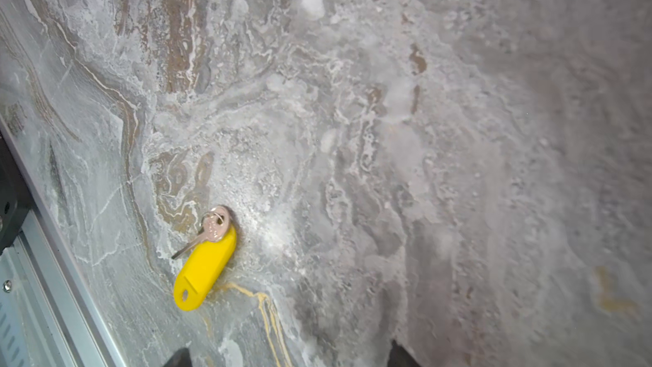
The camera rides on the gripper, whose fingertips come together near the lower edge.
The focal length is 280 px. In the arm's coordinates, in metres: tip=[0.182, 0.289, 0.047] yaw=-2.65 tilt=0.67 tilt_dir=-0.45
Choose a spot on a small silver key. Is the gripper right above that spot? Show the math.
Small silver key: at (217, 217)
Going straight down, the gripper lands at: (318, 326)
Offset right in the picture ≈ -0.055 m
Offset up in the picture ≈ 0.046 m
Picture right, in the arm's axes = (cos(yaw), sin(yaw)) = (cos(-2.65), sin(-2.65)) = (-0.882, -0.472)
Picture up, in the arm's axes = (-sin(yaw), cos(yaw)) = (0.472, -0.882)
Move = offset right × picture right + offset up × picture up = -0.055 × (-0.882, -0.472) + 0.046 × (0.472, -0.882) = (0.070, -0.015) m
New position = tip + move = (0.182, 0.289) + (0.070, -0.015) = (0.252, 0.274) m
Distance to move = √(0.070² + (-0.015)²) = 0.072 m
Lined up (within 0.02 m)? 0.072 ≥ 0.02, so no
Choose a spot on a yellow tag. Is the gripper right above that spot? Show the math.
Yellow tag: at (195, 279)
Going straight down, the gripper lands at: (318, 326)
Offset right in the picture ≈ -0.061 m
Offset up in the picture ≈ 0.017 m
Picture right, in the arm's axes = (cos(yaw), sin(yaw)) = (cos(-2.65), sin(-2.65)) = (-0.882, -0.472)
Picture up, in the arm's axes = (-sin(yaw), cos(yaw)) = (0.472, -0.882)
Move = offset right × picture right + offset up × picture up = -0.061 × (-0.882, -0.472) + 0.017 × (0.472, -0.882) = (0.062, 0.014) m
New position = tip + move = (0.182, 0.289) + (0.062, 0.014) = (0.244, 0.303) m
Distance to move = √(0.062² + 0.014²) = 0.064 m
Lined up (within 0.02 m)? 0.064 ≥ 0.02, so no
